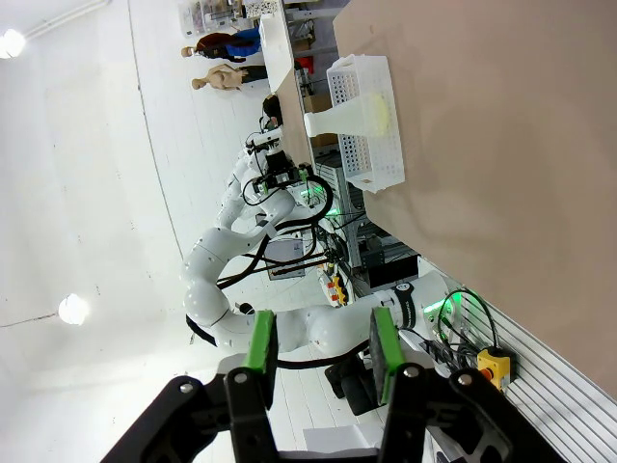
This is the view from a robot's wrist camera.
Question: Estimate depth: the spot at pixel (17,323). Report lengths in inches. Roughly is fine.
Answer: Depth: 150 in.

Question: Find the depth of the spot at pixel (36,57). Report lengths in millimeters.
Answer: 2984 mm from the camera.

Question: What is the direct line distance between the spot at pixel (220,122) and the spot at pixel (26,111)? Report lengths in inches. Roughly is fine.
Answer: roughly 104 in

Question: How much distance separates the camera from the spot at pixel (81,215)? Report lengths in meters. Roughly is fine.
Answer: Estimated at 3.71 m.

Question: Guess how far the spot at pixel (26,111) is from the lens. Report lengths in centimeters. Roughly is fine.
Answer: I'd estimate 315 cm.

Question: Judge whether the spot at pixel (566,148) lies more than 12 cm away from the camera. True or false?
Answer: True

